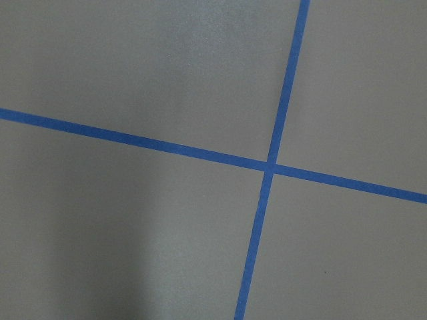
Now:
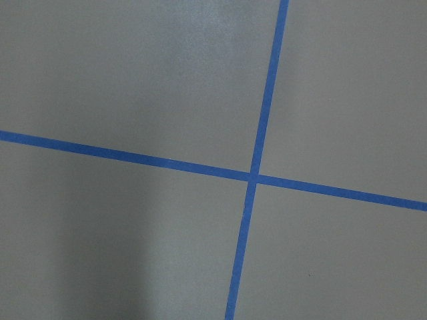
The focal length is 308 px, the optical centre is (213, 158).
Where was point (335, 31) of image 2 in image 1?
[363, 11]
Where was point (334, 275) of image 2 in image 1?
[351, 273]
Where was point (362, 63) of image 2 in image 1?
[391, 47]
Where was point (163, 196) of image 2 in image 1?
[173, 184]
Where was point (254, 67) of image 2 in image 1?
[275, 48]
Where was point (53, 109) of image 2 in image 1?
[56, 86]
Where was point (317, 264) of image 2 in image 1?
[334, 260]
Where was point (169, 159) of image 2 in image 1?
[181, 145]
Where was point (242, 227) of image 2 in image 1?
[256, 220]
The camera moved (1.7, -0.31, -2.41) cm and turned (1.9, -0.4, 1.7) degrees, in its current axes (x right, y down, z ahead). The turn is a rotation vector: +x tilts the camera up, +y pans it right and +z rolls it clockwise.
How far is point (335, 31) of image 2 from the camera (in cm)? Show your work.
Match in image 1: (363, 11)
Lens distortion: small
Without the rotation = (363, 11) rotated by (-1.9, 0.4, -1.7) degrees = (359, 19)
Disparity in x = 359 - 335 = 24 px
Pixels from centre = 359 - 213 = 146 px
Depth = (focal length * move right - pixels from centre * move ahead) / disparity = (308 * 1.7 - 146 * (-2.41)) / 24 = (523.6 - (-351.86)) / 24 = 875.46 / 24 = 36.5 cm
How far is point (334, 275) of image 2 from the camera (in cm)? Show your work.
Match in image 1: (351, 273)
Lens distortion: small
Without the rotation = (351, 273) rotated by (-1.9, 0.4, -1.7) degrees = (359, 281)
Disparity in x = 359 - 334 = 25 px
Pixels from centre = 359 - 213 = 146 px
Depth = (focal length * move right - pixels from centre * move ahead) / disparity = (308 * 1.7 - 146 * (-2.41)) / 25 = (523.6 - (-351.86)) / 25 = 875.46 / 25 = 35.0 cm
